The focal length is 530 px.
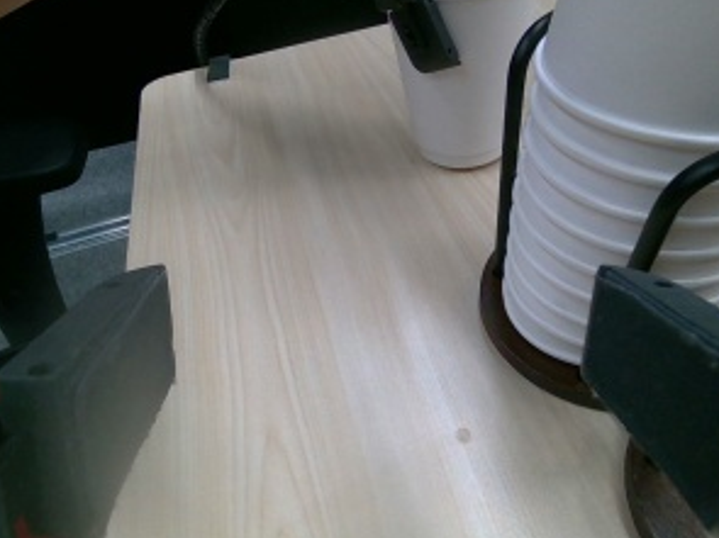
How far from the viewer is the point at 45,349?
6.7 centimetres

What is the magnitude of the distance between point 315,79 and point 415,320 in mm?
262

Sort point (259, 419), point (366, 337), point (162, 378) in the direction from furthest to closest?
point (366, 337)
point (259, 419)
point (162, 378)

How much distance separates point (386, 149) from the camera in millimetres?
363

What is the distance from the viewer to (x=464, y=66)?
0.28 meters

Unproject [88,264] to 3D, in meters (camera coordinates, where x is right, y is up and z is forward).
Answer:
(-0.647, 0.012, 1.228)

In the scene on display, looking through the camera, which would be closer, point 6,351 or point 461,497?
point 461,497

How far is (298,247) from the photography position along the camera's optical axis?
30.7cm

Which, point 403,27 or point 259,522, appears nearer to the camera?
point 259,522

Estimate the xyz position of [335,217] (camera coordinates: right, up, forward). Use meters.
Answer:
(-0.015, 0.031, 0.321)

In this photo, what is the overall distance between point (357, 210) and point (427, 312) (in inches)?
3.46

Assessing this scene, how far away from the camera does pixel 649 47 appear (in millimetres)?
134

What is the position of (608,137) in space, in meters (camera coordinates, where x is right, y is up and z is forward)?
(0.070, 0.037, 0.153)

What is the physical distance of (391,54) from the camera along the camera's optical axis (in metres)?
0.45

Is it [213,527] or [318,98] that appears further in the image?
[318,98]

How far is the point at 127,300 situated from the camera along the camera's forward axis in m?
0.08

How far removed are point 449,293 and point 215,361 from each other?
0.12m

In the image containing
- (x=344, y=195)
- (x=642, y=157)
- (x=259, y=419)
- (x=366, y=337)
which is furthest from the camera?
(x=344, y=195)

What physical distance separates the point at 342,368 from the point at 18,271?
36.8 cm

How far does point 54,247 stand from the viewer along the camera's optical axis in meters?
1.28

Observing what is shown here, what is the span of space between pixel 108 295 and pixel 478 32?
247mm

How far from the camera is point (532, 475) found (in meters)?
0.21

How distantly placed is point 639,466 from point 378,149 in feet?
0.80
